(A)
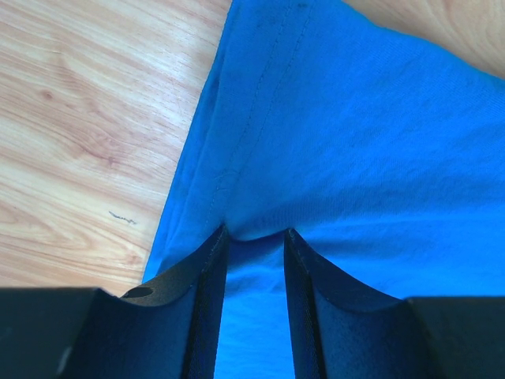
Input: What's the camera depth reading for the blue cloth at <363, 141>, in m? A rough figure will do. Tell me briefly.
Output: Estimated at 0.13m.
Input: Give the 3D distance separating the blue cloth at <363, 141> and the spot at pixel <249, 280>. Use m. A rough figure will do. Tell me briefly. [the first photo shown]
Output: Approximately 0.10m.
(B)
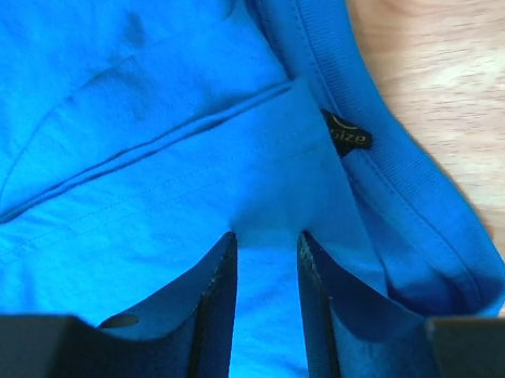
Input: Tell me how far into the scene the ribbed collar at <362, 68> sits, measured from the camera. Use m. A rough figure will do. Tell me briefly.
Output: 0.11m.
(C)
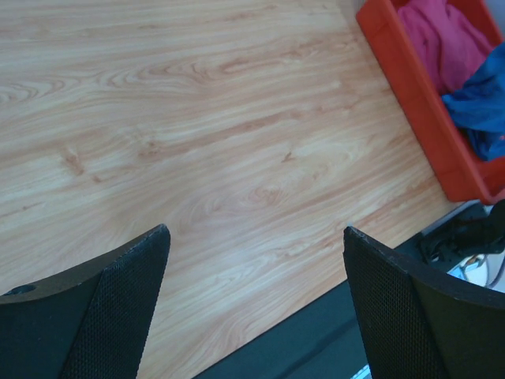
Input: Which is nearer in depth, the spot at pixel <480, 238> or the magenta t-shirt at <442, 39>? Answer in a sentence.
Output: The closer one is the spot at pixel <480, 238>.
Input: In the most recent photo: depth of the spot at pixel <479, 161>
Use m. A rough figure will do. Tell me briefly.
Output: About 0.63m from the camera.
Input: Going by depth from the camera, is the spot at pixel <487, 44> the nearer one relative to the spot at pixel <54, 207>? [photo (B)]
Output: yes
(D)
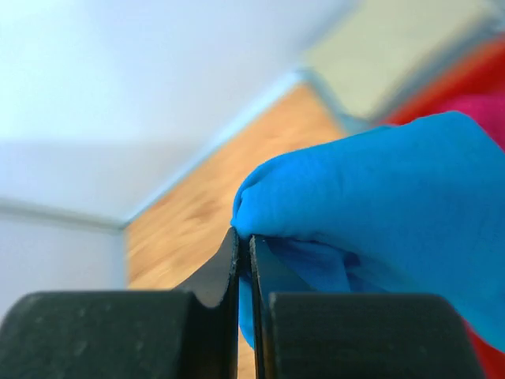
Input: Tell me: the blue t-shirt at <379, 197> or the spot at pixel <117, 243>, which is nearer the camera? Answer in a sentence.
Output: The blue t-shirt at <379, 197> is nearer the lens.
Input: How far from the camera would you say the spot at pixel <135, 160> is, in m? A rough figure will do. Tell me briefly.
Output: Close to 0.88m.
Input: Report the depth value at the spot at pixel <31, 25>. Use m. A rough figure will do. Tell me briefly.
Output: About 0.52m.
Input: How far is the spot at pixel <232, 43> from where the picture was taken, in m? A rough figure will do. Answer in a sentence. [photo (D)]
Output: It's roughly 0.63m from the lens.
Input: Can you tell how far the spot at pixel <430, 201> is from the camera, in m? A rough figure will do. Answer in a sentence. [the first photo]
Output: The camera is 0.14m from the spot at pixel <430, 201>.
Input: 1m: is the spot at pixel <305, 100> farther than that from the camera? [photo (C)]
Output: no
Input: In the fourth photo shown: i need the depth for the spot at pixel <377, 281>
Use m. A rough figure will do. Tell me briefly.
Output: 0.16m from the camera.
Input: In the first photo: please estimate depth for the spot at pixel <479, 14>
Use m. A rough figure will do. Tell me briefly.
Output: Close to 0.10m.
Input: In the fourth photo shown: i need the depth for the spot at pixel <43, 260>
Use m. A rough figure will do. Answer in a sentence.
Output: It's 0.92m away.
